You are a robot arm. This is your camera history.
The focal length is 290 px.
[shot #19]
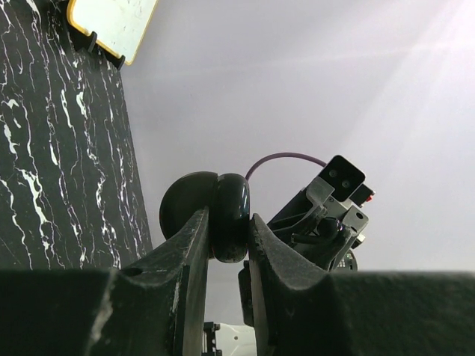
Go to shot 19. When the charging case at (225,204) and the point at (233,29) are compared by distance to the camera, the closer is the charging case at (225,204).
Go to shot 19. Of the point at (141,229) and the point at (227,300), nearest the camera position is the point at (141,229).
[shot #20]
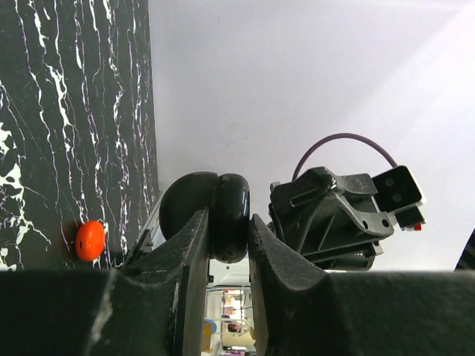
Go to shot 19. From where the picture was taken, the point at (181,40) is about 28 in away.
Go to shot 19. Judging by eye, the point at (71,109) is 16 in from the camera.
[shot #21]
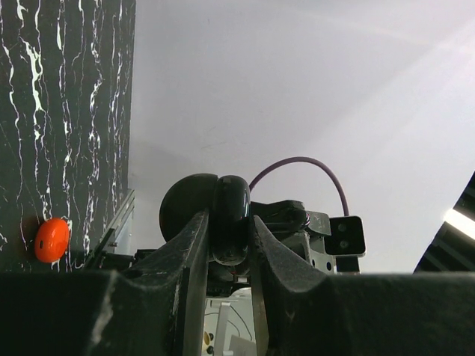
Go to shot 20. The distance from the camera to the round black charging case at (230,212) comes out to 5 in.
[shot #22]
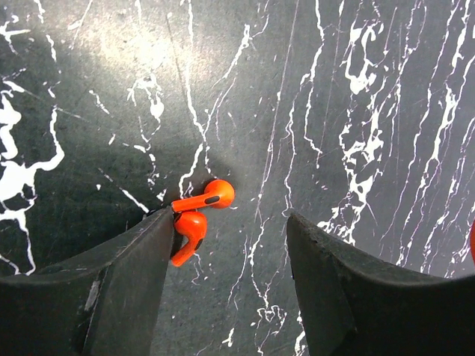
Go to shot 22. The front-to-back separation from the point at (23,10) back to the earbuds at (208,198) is 2 in.
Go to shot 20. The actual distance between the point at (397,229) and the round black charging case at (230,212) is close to 35 in.
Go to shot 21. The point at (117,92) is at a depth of 22 in.
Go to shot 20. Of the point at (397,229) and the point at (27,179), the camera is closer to the point at (27,179).
